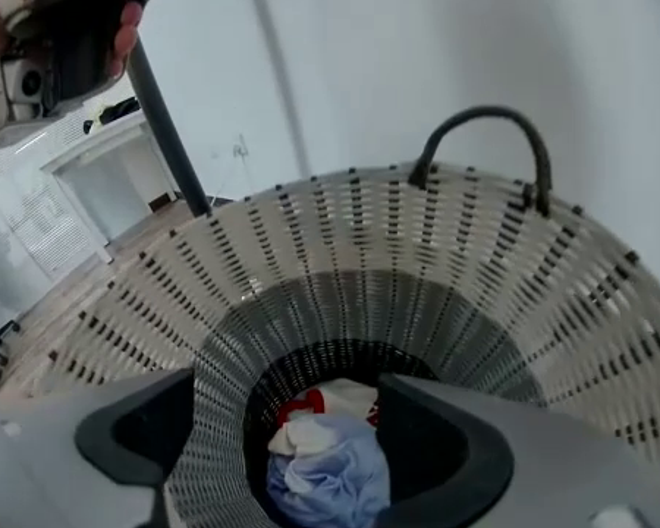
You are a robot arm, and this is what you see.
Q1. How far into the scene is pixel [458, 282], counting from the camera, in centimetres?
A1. around 24.6 cm

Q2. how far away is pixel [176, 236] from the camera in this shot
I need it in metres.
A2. around 0.193 m

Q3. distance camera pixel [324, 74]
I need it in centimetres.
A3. around 45.5 cm

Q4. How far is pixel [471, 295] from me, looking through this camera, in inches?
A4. around 9.4 in

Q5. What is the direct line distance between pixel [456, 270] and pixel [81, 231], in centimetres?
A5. around 177.3 cm

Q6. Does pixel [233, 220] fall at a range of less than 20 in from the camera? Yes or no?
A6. yes

